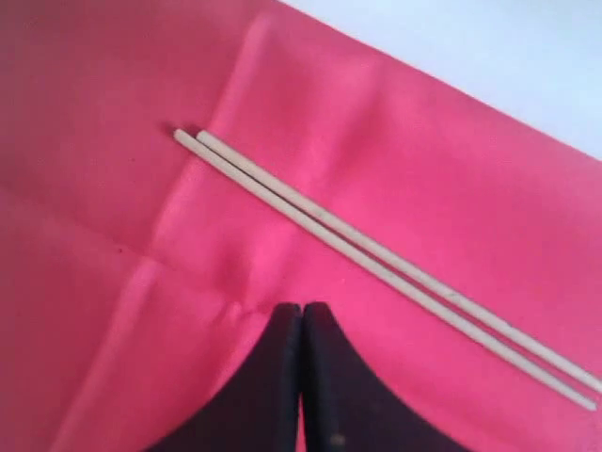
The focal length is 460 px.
how far between point <408, 60> and point <178, 323>
1: 0.17 m
2: 0.08 m
=> 1
Measure how far point <467, 202> and point <380, 423> are from each other.
1: 0.02 m
2: 0.18 m
3: 0.04 m
4: 0.08 m
=> 2
Estimate the true distance between point <231, 349> and point <403, 133>.
1: 0.23 m
2: 0.13 m
=> 2
distance from camera to point <408, 60>?
1: 0.23 m
2: 0.47 m
=> 1
